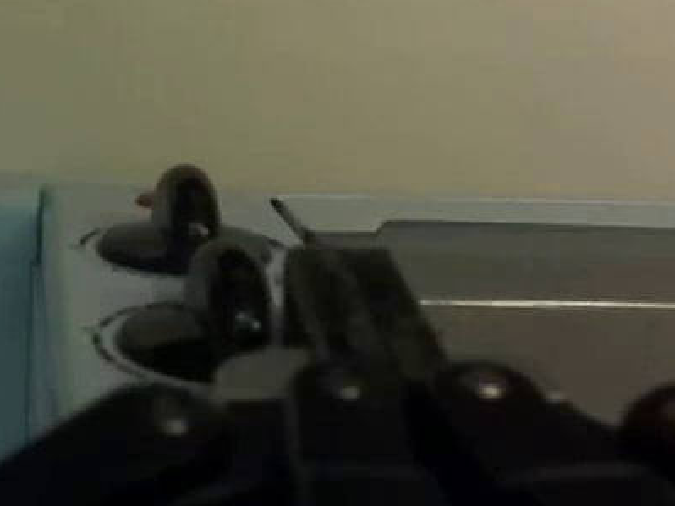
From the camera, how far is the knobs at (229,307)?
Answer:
Around 20.4 cm.
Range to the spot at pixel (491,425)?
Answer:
Close to 12.6 cm.
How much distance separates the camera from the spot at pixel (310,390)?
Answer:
I'd estimate 13.0 cm.
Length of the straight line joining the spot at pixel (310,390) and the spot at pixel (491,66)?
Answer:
roughly 24.1 cm
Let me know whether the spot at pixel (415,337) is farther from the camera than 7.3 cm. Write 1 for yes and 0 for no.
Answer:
1
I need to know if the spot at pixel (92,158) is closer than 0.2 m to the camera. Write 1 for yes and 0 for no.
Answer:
0
